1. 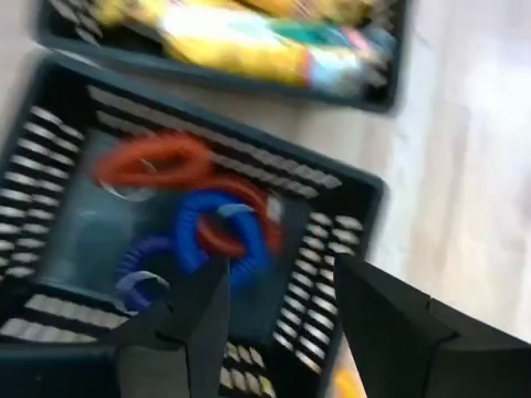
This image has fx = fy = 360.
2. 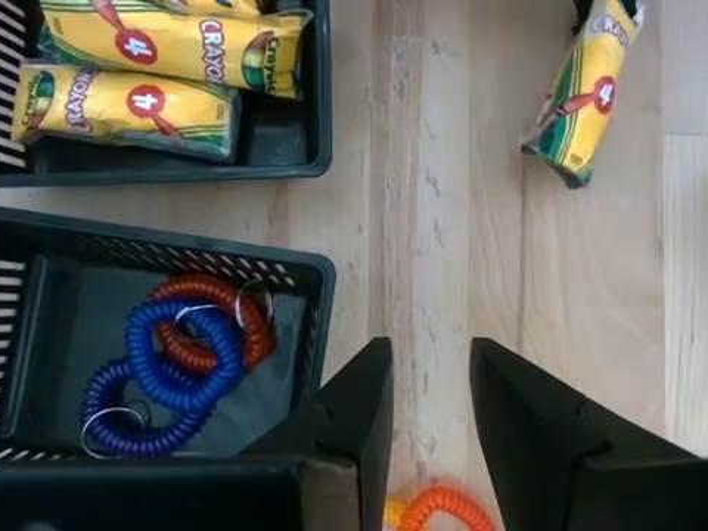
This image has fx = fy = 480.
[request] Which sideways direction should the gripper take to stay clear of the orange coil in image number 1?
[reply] right
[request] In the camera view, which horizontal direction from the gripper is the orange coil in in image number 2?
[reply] left
